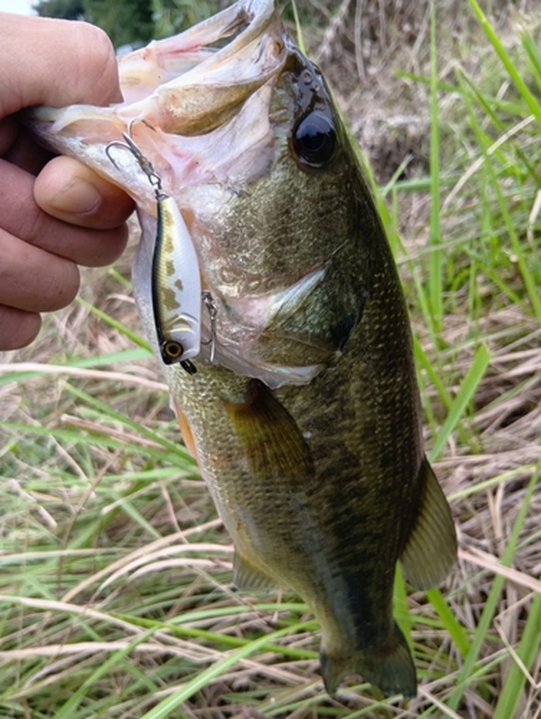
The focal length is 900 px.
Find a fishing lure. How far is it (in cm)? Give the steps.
Position in the image: (174, 276)
Endpoints: (131, 121), (194, 371)
Size in the image = sqrt((194 - 131)**2 + (371 - 121)**2) = 258 px
Real size ~ 6.3 cm
Distance from the camera = focal length * real size / size in the image = 900 * 6.3 / 258 = 22.0 cm
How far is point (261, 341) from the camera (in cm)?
24.5
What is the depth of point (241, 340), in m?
0.243
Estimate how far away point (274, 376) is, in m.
0.248
